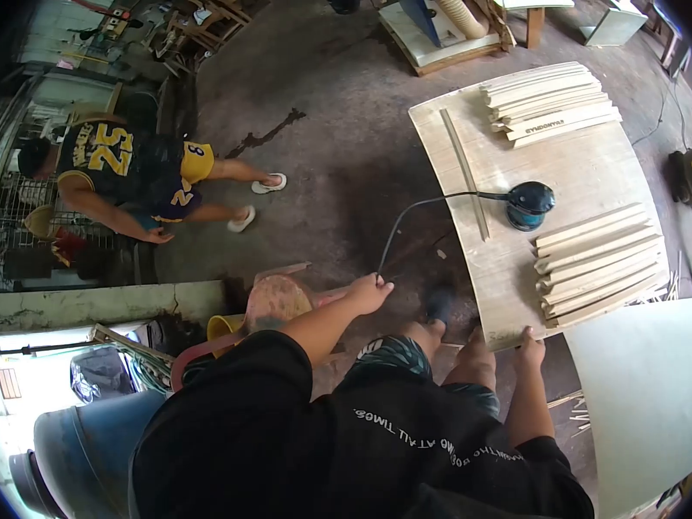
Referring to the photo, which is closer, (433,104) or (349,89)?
(433,104)

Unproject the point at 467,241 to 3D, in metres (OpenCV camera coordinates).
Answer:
(0.318, -0.049, 0.649)

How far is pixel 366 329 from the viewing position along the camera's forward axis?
4.483 feet

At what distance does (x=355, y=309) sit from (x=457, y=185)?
16.89 inches

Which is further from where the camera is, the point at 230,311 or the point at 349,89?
the point at 230,311

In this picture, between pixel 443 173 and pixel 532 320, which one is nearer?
pixel 532 320

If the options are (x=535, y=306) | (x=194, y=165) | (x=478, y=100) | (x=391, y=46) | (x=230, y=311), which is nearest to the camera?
(x=535, y=306)

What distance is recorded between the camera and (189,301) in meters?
1.61

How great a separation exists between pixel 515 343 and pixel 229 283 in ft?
6.12

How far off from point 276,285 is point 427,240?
721 millimetres

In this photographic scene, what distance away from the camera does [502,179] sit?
0.60m

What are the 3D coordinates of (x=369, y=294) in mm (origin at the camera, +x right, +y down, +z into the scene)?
(52, 78, 598)

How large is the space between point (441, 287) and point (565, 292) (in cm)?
72.7

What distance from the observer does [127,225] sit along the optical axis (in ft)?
2.95

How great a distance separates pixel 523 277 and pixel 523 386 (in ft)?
0.89

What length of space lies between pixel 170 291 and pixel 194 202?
2.040 ft

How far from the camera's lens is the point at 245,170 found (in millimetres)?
1318

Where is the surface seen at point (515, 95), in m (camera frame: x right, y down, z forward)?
(0.446, -0.435, 0.496)

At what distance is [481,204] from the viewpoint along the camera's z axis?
61.7 cm

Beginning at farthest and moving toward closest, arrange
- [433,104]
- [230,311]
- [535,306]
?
[230,311], [433,104], [535,306]

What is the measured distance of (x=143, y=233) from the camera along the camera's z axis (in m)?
0.96

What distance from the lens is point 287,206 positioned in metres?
1.63

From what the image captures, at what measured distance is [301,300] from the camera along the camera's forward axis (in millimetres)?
1018
